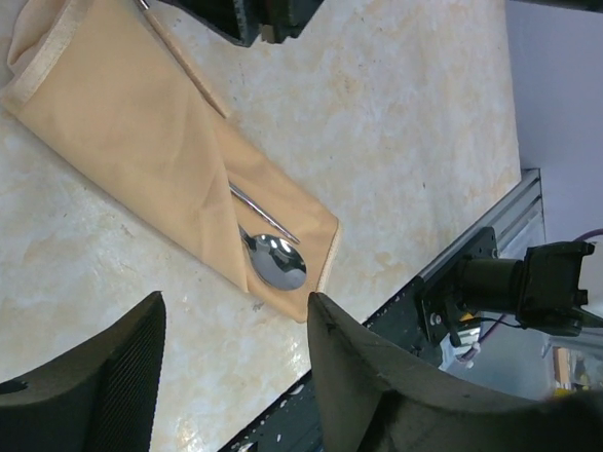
Q: How far must the jaws travel forward to reach the level of the napkin near (101, 95)?
A: 397 mm
B: 261 mm
C: 113 mm
D: 172 mm
A: C: 113 mm
Q: What is the distance that the fingertips are from the utensil near (276, 259)?
A: 102 mm
B: 157 mm
C: 66 mm
A: B: 157 mm
Q: Where does the napkin near (101, 95) sit, left or right, with respect to the gripper?
A: right
B: left
A: B: left
